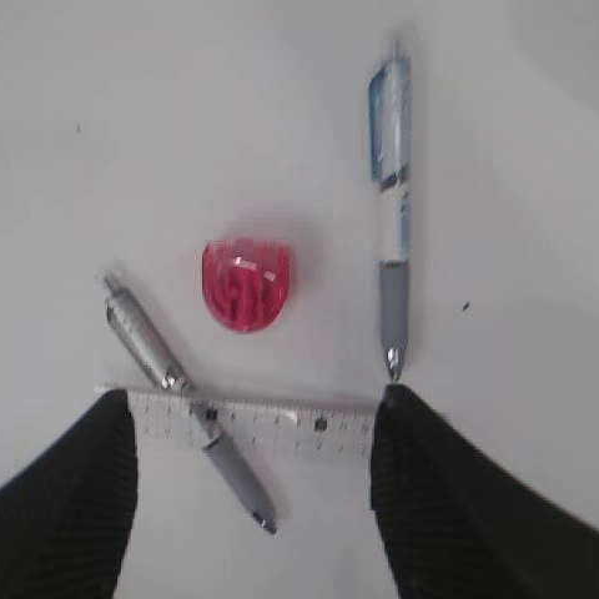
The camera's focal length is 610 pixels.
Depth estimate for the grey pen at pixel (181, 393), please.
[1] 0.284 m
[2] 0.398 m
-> 1
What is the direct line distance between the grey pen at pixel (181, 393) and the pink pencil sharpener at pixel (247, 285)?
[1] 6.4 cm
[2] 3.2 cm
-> 1
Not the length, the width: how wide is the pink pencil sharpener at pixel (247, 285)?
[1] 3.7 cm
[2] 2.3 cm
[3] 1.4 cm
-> 1
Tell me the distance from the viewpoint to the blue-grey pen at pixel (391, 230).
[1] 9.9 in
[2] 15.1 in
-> 1
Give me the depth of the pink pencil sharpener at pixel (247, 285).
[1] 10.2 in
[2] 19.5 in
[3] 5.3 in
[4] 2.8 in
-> 1
